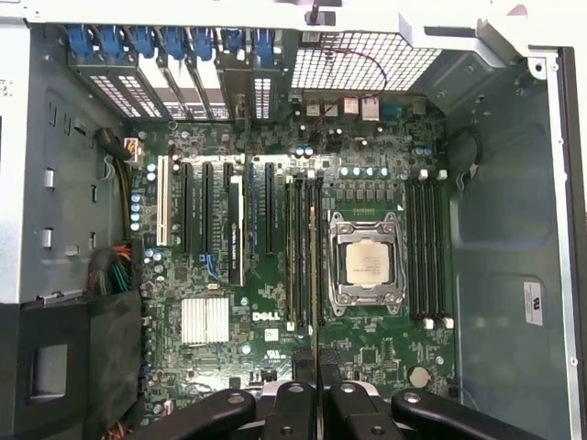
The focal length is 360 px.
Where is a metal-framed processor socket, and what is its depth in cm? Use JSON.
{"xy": [367, 261], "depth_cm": 36.0}
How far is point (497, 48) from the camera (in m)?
0.244
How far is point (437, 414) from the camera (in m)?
0.099
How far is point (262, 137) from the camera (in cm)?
36.9
